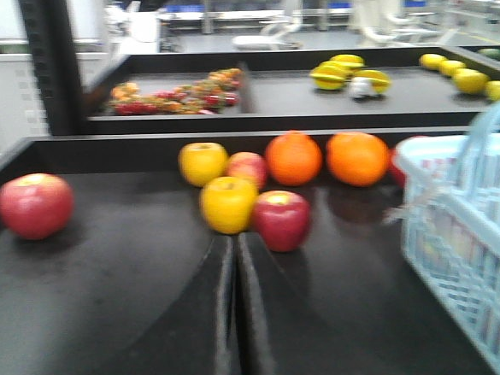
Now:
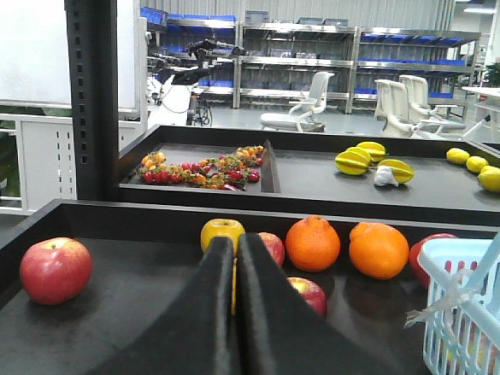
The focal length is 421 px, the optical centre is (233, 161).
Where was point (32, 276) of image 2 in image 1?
[12, 213]
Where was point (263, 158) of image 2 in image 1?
[239, 81]
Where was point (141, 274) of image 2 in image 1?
[125, 203]
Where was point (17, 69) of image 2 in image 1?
out of view
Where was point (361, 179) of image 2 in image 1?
[338, 93]
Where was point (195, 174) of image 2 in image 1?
[170, 102]
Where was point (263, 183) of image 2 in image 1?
[241, 105]
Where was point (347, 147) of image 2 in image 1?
[323, 61]
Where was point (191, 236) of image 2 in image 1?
[171, 162]
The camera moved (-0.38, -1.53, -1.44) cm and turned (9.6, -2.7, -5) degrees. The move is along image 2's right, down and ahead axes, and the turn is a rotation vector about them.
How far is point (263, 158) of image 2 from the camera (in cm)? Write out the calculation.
In image 1: (239, 81)
Lens distortion: small
With the camera's turn undone = (239, 81) rotated by (-9.6, 2.7, 5) degrees = (262, 154)
Disparity in y = 154 - 158 = -4 px, too small to triangulate
Estimated depth ≈ 139.0 cm
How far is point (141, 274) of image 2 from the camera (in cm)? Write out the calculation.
In image 1: (125, 203)
Lens distortion: small
With the camera's turn undone = (125, 203) rotated by (-9.6, 2.7, 5) degrees = (137, 266)
Disparity in y = 266 - 274 = -8 px, too small to triangulate
Estimated depth ≈ 69.3 cm
